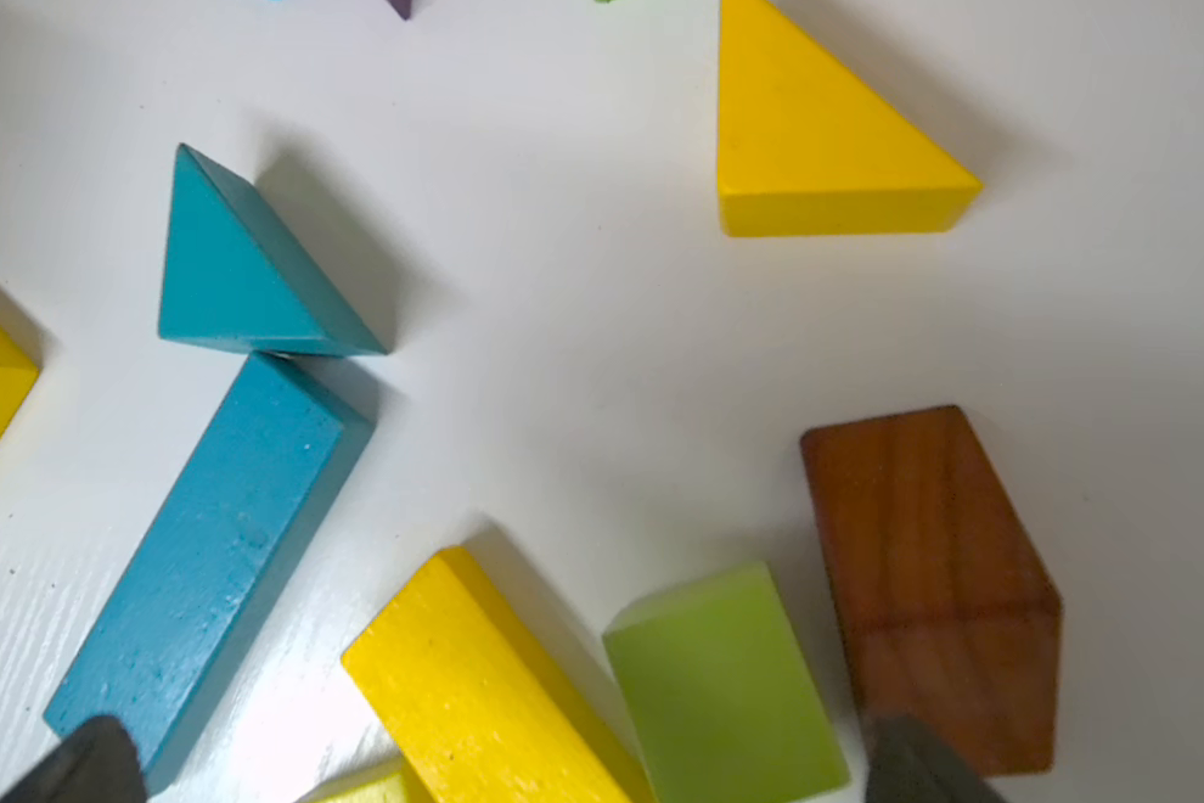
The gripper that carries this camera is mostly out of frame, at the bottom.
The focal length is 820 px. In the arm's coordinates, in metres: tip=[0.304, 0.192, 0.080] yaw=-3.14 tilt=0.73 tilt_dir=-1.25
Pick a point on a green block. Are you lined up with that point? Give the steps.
Green block: at (723, 701)
Where the gripper would land if lowered straight down: (585, 664)
Gap right in the picture ~ 0.026 m
Gap up in the picture ~ 0.001 m
Picture right, in the arm's axes = (cos(yaw), sin(yaw)) = (cos(-3.14), sin(-3.14)) = (-1.000, -0.002)
Picture up, in the arm's axes = (-sin(yaw), cos(yaw)) = (0.002, -1.000)
Move = gap right * picture right + gap up * picture up = 0.026 * (-1.000, -0.002) + 0.001 * (0.002, -1.000) = (-0.026, -0.001) m
Goal = tip + move = (0.304, 0.192) + (-0.026, -0.001) = (0.278, 0.191) m
Length of the move = sqrt((-0.026)**2 + (-0.001)**2) = 0.026 m
Lined up (within 0.02 m)? 0.026 >= 0.02, so no
